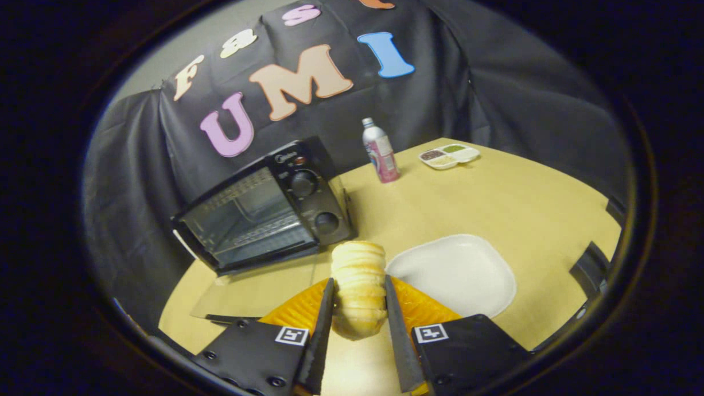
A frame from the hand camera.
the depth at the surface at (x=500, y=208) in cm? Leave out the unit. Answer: 23.2
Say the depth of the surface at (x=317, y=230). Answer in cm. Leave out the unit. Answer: 28.0
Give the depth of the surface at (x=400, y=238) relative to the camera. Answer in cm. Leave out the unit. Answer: 27.7
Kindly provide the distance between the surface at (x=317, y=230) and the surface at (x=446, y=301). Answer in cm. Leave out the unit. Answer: 21.0
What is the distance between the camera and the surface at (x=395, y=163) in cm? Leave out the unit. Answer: 47.1
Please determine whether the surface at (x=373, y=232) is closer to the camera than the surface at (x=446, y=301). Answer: no
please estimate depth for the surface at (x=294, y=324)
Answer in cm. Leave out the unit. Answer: 7.1
